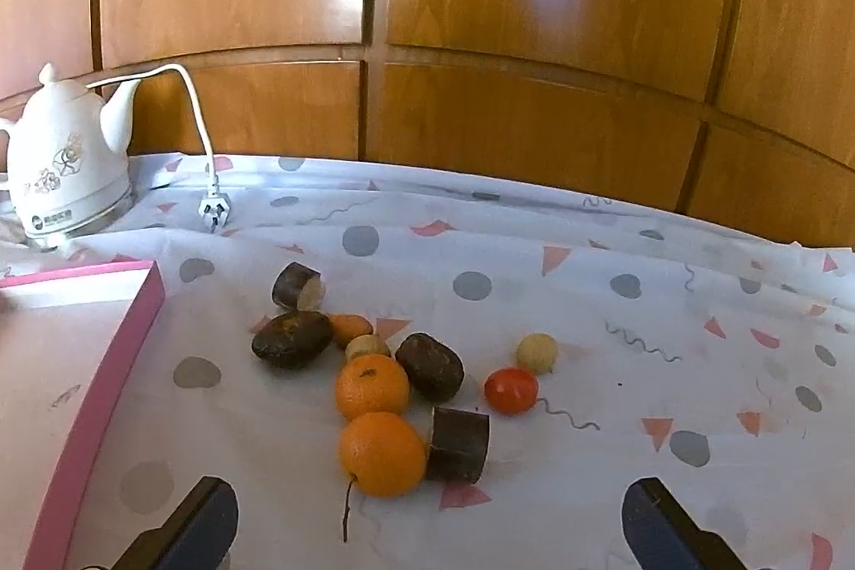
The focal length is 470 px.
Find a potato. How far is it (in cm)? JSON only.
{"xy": [292, 339], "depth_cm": 26.0}
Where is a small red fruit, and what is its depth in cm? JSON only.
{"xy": [508, 388], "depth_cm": 26.1}
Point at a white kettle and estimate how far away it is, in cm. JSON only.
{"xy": [67, 164], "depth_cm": 34.7}
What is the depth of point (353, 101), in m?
0.47
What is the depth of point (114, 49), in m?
0.41
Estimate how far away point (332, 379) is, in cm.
27.1
